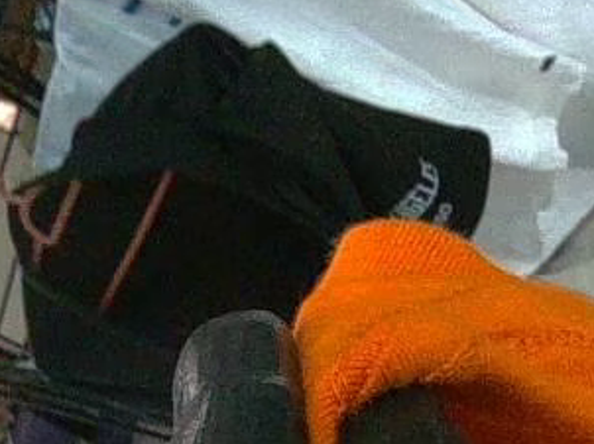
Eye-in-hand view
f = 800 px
Query: Find the distance between the spot at (376, 193) and the camera. [cm]
Result: Approx. 73.5 centimeters.
Query: Find the distance between the spot at (244, 28) and the camera. [cm]
Result: Approx. 76.6 centimeters.
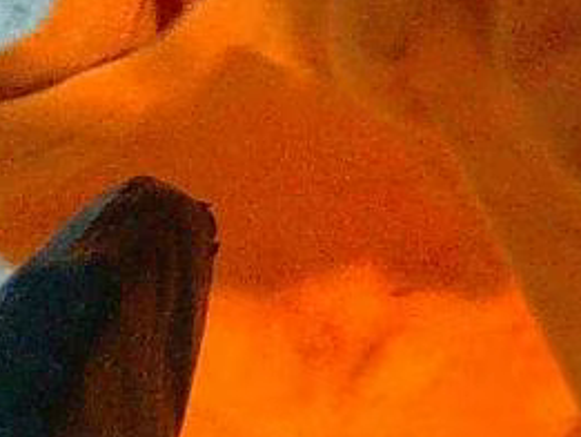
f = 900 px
Query: Find the distance between the spot at (201, 257) and the camera. [cm]
Result: Approx. 10.0 centimeters.
Query: Find the distance between the spot at (101, 282) and the camera. [cm]
Result: Approx. 7.6 centimeters.
